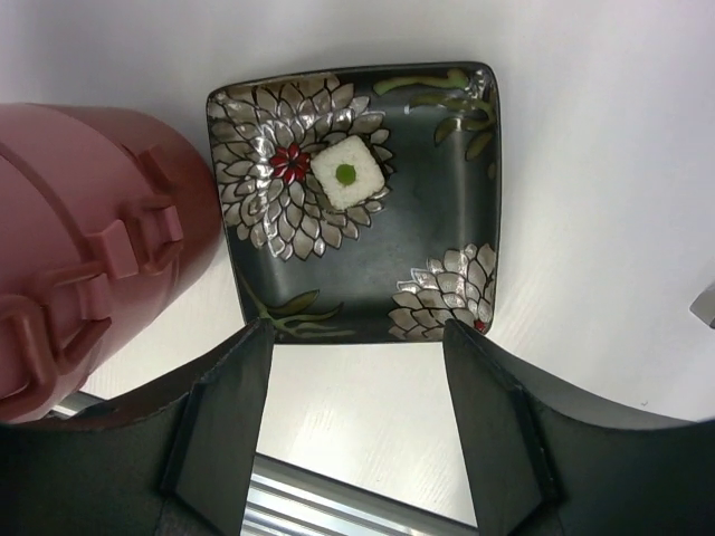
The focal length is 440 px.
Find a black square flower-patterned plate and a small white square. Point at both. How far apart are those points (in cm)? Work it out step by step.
Black square flower-patterned plate: at (378, 270), depth ≈ 33.4 cm
Small white square: at (346, 170), depth ≈ 28.9 cm
Offset in the image plane ≈ 7.0 cm
Depth offset = 33.4 - 28.9 = 4.5 cm
Distance = sqrt(offset in the image plane^2 + depth offset^2) = sqrt(7.0^2 + 4.5^2) = 8.3 cm
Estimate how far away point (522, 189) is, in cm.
31.2
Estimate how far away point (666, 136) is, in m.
0.292
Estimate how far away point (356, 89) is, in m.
0.283
